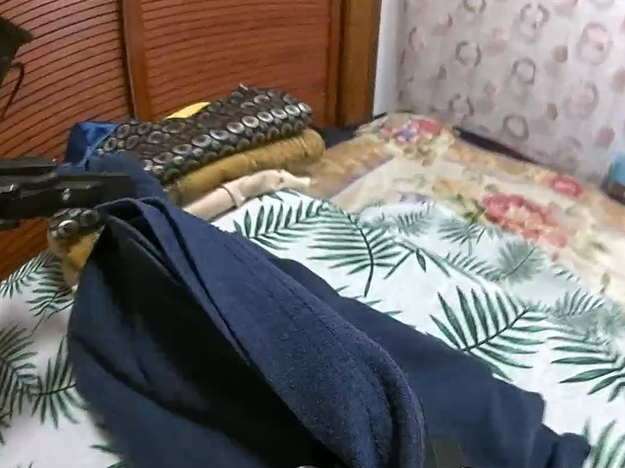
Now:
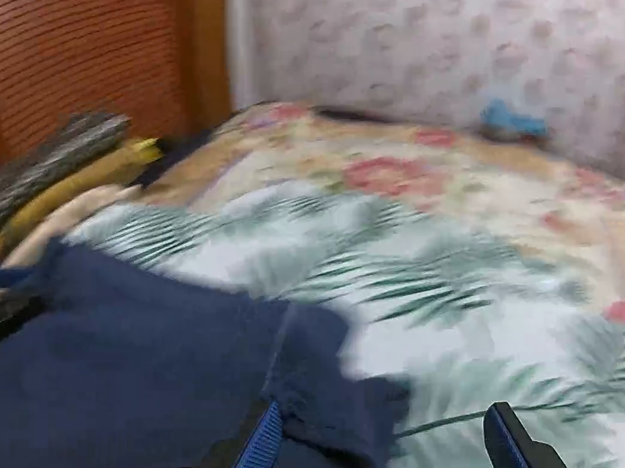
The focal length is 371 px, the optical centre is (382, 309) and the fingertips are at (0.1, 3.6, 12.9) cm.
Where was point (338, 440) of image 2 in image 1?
out of view
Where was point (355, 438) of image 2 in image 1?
out of view
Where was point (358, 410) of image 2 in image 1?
[561, 459]
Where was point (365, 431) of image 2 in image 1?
out of view
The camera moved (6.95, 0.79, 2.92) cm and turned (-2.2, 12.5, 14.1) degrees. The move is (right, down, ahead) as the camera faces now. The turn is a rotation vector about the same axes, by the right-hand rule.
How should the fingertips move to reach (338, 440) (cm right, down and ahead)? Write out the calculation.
Same point in image 1: out of view, so can't triangulate
Depth by eye ≈ 13.4 cm
Right of the camera ≈ -1.7 cm
Down from the camera ≈ 5.0 cm
Offset = (right, down, depth) - fingertips = (-1.7, 5.0, 13.4) - (0.1, 3.6, 12.9) = (-1.8, 1.4, 0.5) cm
Between the fingers? maybe
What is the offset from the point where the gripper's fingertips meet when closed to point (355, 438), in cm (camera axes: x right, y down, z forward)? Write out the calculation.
Same point in image 1: out of view, so can't triangulate
Depth by eye ≈ 13.7 cm
Right of the camera ≈ -1.0 cm
Down from the camera ≈ 5.0 cm
Offset = (right, down, depth) - fingertips = (-1.0, 5.0, 13.7) - (0.1, 3.6, 12.9) = (-1.1, 1.4, 0.8) cm
Between the fingers? maybe
